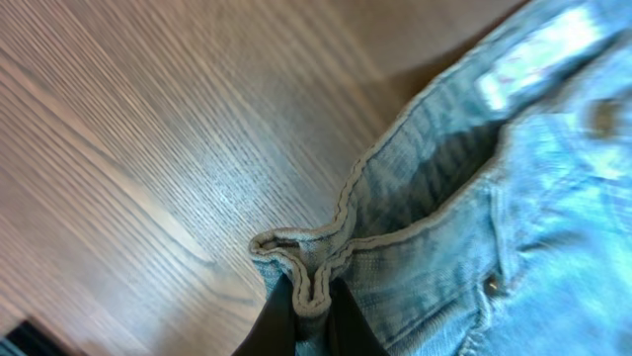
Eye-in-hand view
> How far back from the lens is the spot at pixel (592, 81)? (Unit: millimeters) Use a full sentence.
From where the picture was taken, the spot at pixel (592, 81) is about 140 mm away.
> Depth-wise, which is further back, the spot at pixel (515, 130) or the spot at pixel (127, 136)? Use a full sentence.
Between the spot at pixel (515, 130) and the spot at pixel (127, 136), the object deeper in the scene is the spot at pixel (127, 136).
> please estimate depth for the spot at pixel (440, 120)
(Unit: millimeters) Use a full sentence.
The depth of the spot at pixel (440, 120) is 159 mm.
> Tell me which of the spot at pixel (232, 76) and the spot at pixel (56, 162) is more distant from the lens. Use a full sentence.
Checking the spot at pixel (232, 76) against the spot at pixel (56, 162), the farther from the camera turns out to be the spot at pixel (56, 162).
> What depth does the camera see the spot at pixel (220, 54) at? (Unit: millimeters) Use a full sentence.
From the lens, the spot at pixel (220, 54) is about 171 mm away.
